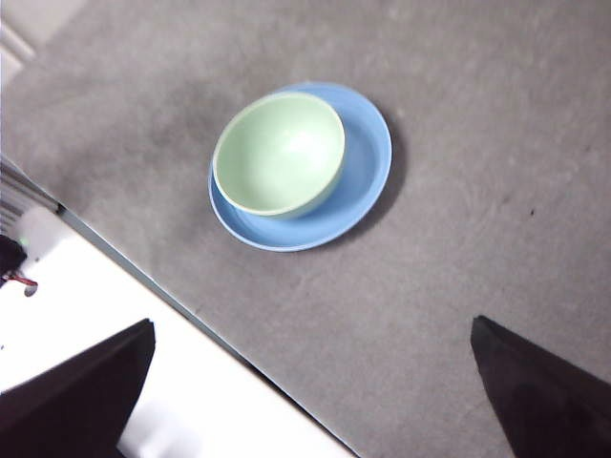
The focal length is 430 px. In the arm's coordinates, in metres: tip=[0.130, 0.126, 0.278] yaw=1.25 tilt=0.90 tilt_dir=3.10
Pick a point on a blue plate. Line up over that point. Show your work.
Blue plate: at (361, 183)
Going straight down, the gripper lands at: (417, 410)
Gap right in the image ≈ -0.032 m
Gap up in the image ≈ 0.213 m
Image right, in the arm's axes = (cos(yaw), sin(yaw)) = (cos(1.25), sin(1.25)) = (0.315, 0.949)
Image up, in the arm's axes = (-sin(yaw), cos(yaw)) = (-0.949, 0.315)
Move = gap right · image right + gap up · image up = -0.032 · (0.315, 0.949) + 0.213 · (-0.949, 0.315) = (-0.212, 0.037) m
Target = tip + move = (0.130, 0.126) + (-0.212, 0.037) = (-0.082, 0.163) m
Distance to move = √((-0.212)² + 0.037²) = 0.215 m
Lined up to begin with (within 0.02 m)? 0.215 ≥ 0.02, so no
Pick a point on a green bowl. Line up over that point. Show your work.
Green bowl: at (279, 152)
Going straight down, the gripper lands at: (417, 410)
Gap right in the image ≈ -0.120 m
Gap up in the image ≈ 0.265 m
Image right, in the arm's axes = (cos(yaw), sin(yaw)) = (cos(1.25), sin(1.25)) = (0.315, 0.949)
Image up, in the arm's axes = (-sin(yaw), cos(yaw)) = (-0.949, 0.315)
Move = gap right · image right + gap up · image up = -0.120 · (0.315, 0.949) + 0.265 · (-0.949, 0.315) = (-0.289, -0.030) m
Target = tip + move = (0.130, 0.126) + (-0.289, -0.030) = (-0.159, 0.096) m
Distance to move = √((-0.289)² + (-0.030)²) = 0.291 m
Lined up to begin with (within 0.02 m)? 0.291 ≥ 0.02, so no
